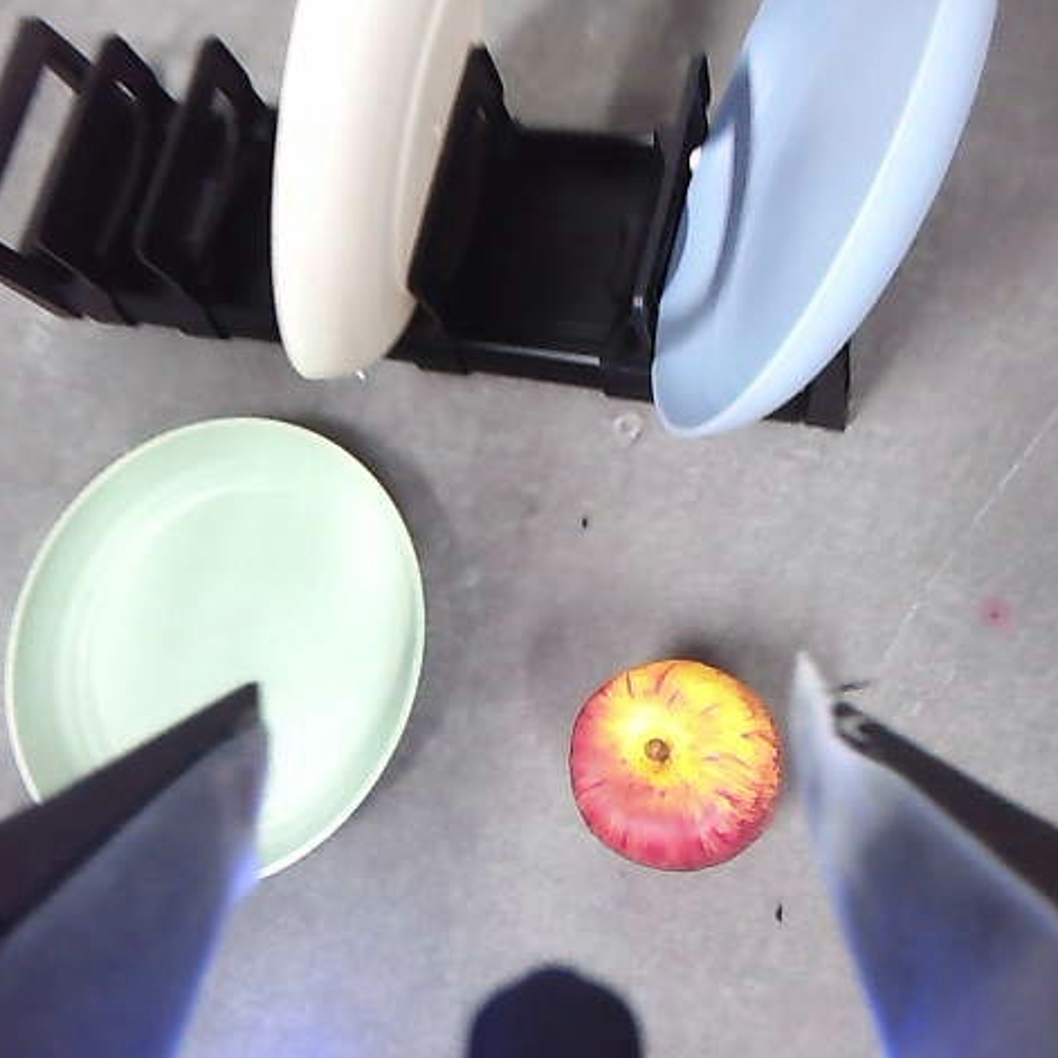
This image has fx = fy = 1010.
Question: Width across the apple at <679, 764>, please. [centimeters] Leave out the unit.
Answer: 7

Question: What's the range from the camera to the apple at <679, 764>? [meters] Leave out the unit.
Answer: 0.33

